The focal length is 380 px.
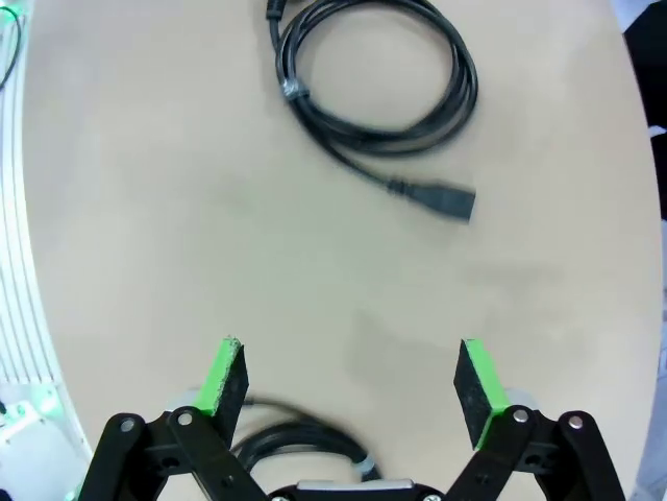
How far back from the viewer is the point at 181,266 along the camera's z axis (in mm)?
268

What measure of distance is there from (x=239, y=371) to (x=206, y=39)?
0.837 feet

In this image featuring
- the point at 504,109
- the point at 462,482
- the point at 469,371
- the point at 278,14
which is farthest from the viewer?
the point at 504,109

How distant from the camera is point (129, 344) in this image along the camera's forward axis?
0.895 feet

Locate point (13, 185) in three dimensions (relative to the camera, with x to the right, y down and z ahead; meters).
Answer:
(-0.468, -0.106, 0.398)

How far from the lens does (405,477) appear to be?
0.289 metres

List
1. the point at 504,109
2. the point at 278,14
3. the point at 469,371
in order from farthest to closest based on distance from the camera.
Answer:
the point at 504,109 > the point at 278,14 > the point at 469,371

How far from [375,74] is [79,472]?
0.649m

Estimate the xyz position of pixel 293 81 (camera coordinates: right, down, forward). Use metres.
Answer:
(-0.029, -0.119, 0.237)

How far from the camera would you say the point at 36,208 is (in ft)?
0.855

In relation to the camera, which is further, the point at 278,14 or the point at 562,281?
the point at 562,281

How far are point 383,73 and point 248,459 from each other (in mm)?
317

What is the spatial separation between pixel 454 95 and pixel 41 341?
0.590 metres

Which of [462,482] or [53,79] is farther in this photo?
[53,79]

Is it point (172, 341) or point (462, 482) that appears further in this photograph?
point (172, 341)

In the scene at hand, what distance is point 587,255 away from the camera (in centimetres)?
27.5

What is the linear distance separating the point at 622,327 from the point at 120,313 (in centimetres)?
44.6

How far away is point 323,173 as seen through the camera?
26.4 centimetres

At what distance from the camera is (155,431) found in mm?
91

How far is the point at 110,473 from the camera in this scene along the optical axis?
0.069m

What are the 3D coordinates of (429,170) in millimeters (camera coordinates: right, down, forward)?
(68, -64, 266)

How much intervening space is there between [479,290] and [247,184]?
0.190m

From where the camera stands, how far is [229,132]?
260 mm
